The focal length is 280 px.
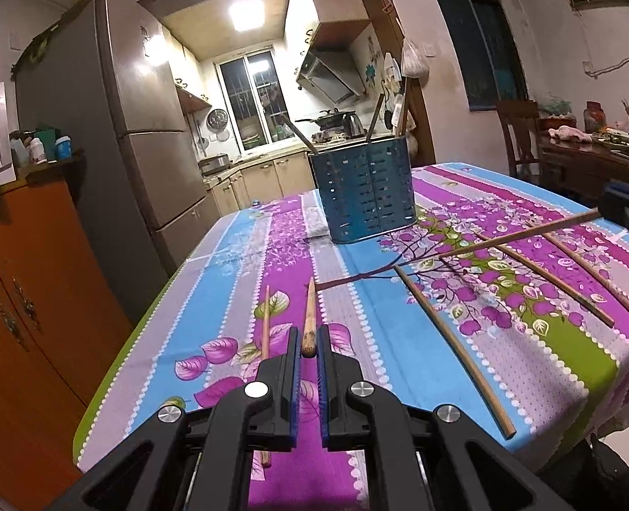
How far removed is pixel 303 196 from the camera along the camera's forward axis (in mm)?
791

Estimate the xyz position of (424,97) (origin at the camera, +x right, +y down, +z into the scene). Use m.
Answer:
(0.649, -0.927, 1.387)

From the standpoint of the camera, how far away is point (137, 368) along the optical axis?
0.264 meters

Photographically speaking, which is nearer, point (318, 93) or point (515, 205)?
point (515, 205)

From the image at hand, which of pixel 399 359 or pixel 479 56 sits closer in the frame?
pixel 399 359

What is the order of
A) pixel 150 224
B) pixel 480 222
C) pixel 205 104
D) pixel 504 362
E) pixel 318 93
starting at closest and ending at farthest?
1. pixel 504 362
2. pixel 480 222
3. pixel 150 224
4. pixel 205 104
5. pixel 318 93

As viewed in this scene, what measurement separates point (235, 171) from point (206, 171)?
35.1 centimetres

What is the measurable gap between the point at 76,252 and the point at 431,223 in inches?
38.48

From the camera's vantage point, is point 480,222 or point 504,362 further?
point 480,222

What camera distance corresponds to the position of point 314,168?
0.402 m

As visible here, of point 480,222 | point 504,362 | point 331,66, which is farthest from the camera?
point 331,66

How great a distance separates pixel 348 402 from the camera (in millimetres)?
70

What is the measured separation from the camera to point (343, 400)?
0.232 feet

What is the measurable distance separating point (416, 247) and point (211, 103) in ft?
11.493

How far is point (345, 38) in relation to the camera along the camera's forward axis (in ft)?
5.818

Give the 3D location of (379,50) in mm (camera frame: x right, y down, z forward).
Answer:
(465, -1432, 1564)

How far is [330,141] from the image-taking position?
217.4cm

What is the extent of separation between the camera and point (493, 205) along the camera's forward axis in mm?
427

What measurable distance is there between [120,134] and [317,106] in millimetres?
3065

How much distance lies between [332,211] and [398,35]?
155.0cm

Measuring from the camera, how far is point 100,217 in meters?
0.800

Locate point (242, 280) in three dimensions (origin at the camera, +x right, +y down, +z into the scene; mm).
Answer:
(-105, 37, 404)

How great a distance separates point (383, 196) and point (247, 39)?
3484 millimetres
